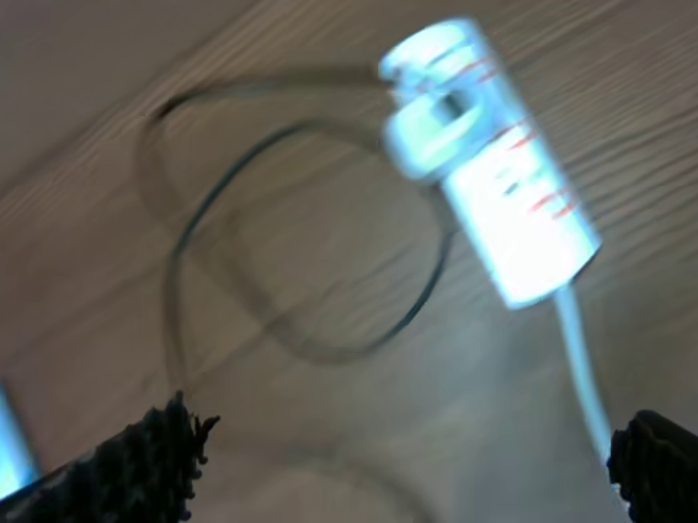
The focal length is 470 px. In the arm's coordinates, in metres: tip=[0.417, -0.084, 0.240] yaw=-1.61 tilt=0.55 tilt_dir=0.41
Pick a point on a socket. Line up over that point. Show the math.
Socket: pixel (492, 173)
Where the gripper would land: (512, 331)
Offset right in the picture ≈ -0.011 m
Offset up in the picture ≈ 0.109 m
Picture right, in the arm's axes = (cos(yaw), sin(yaw)) = (cos(-1.61), sin(-1.61)) = (-0.039, -0.999)
Picture up, in the arm's axes = (-sin(yaw), cos(yaw)) = (0.999, -0.039)
Move = offset right × picture right + offset up × picture up = -0.011 × (-0.039, -0.999) + 0.109 × (0.999, -0.039) = (0.109, 0.007) m
Target = tip + move = (0.417, -0.084) + (0.109, 0.007) = (0.526, -0.077) m
Length of the move = √(0.109² + 0.007²) = 0.109 m
Already lined up (within 0.02 m)? 0.109 ≥ 0.02, so no
